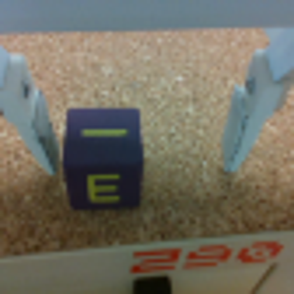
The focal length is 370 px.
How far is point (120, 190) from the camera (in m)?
0.170
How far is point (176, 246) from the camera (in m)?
0.178
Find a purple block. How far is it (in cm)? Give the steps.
Position in the image: (103, 148)
Edge pixels: (103, 110), (103, 208)
Span in pixels = 208 − 110 = 98 px
Actual span ≈ 4.6 cm
Distance from the camera = focal length × actual span / span in pixels = 370 × 4.6 / 98 = 17.4 cm
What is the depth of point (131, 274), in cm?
19.8
